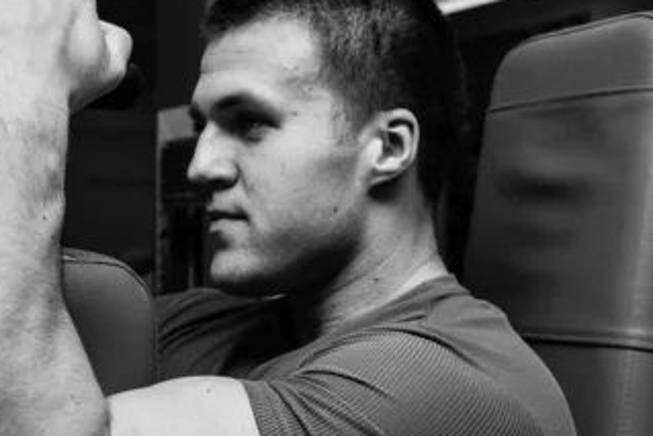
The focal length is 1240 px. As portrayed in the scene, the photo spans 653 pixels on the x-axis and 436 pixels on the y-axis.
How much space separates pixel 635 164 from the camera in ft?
3.59

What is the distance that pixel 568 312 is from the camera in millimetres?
1141

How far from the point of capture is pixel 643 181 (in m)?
1.09

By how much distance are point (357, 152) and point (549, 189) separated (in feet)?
0.60

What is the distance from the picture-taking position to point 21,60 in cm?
85

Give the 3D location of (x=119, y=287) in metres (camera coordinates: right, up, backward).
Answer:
(-0.15, -0.05, -0.89)

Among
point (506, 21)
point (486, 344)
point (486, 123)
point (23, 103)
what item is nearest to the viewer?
point (23, 103)

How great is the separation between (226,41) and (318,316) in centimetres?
28

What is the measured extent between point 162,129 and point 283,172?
226 centimetres

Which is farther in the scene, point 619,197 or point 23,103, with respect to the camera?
point 619,197

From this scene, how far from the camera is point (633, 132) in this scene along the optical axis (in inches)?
43.4

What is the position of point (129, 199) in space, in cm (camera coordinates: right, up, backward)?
(-147, 14, -921)

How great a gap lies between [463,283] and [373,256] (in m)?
0.15

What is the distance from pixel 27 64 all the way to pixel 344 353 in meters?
0.34

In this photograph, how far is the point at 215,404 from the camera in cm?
92

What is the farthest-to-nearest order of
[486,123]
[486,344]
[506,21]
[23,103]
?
[506,21] > [486,123] > [486,344] > [23,103]

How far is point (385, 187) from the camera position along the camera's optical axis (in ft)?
3.99

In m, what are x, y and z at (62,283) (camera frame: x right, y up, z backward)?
(-0.19, -0.05, -0.86)

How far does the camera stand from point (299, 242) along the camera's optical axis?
1.16m

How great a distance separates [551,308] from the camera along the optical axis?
1161 mm

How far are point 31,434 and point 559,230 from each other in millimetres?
553

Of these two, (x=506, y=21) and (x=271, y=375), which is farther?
(x=506, y=21)
